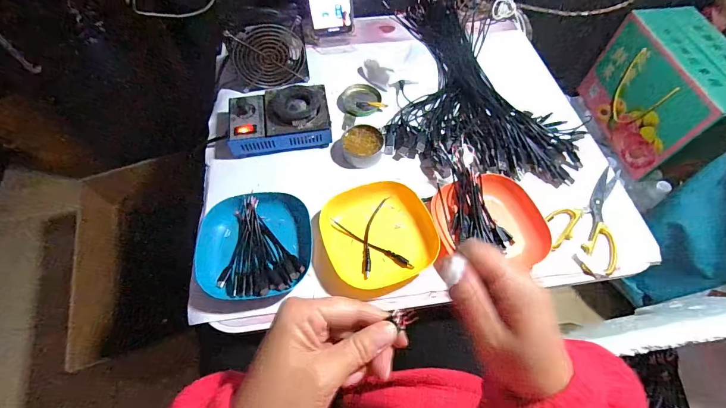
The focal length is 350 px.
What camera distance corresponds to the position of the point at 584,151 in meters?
0.535

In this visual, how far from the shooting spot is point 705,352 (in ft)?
1.900

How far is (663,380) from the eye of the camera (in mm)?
524

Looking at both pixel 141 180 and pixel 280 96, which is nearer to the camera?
pixel 280 96

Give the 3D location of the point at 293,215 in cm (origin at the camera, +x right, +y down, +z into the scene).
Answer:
(-9.2, 1.5, 46.4)

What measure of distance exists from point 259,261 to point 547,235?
36.3 cm

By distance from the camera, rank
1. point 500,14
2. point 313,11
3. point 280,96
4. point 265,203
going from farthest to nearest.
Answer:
point 500,14 > point 313,11 > point 280,96 > point 265,203

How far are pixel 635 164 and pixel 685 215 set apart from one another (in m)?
0.218

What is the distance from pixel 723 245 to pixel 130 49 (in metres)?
1.200

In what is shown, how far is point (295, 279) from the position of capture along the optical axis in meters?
0.424

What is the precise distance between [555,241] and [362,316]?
1.119 ft

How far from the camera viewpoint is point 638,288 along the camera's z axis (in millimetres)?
773

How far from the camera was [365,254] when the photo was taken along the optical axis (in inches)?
17.81

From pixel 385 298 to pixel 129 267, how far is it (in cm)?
80.0

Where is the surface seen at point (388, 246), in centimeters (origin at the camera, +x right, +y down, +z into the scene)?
(3.4, 5.6, 45.9)

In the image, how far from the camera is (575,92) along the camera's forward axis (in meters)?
0.989

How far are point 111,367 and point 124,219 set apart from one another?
1.221 ft

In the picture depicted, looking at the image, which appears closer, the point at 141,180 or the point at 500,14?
the point at 500,14

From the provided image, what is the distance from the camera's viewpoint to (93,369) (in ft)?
2.758

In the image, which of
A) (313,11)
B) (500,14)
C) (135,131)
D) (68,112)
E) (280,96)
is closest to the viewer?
(280,96)

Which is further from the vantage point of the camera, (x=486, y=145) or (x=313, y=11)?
(x=313, y=11)

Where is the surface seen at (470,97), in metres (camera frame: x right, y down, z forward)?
(0.173, -0.172, 0.561)

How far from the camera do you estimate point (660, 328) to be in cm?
45.6
